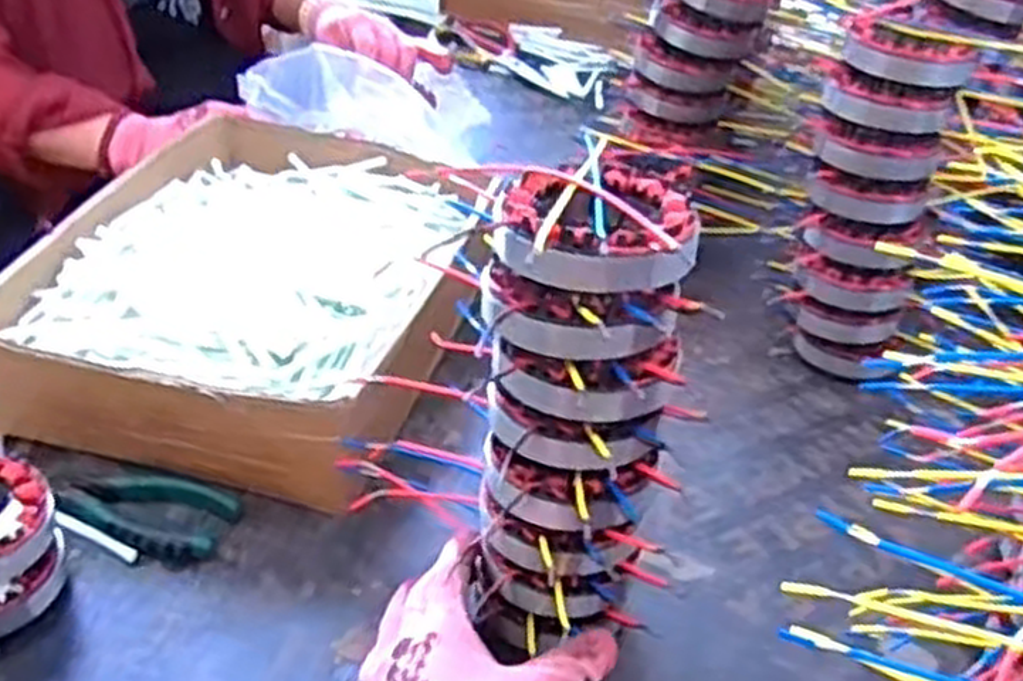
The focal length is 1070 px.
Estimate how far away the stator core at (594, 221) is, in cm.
45.8
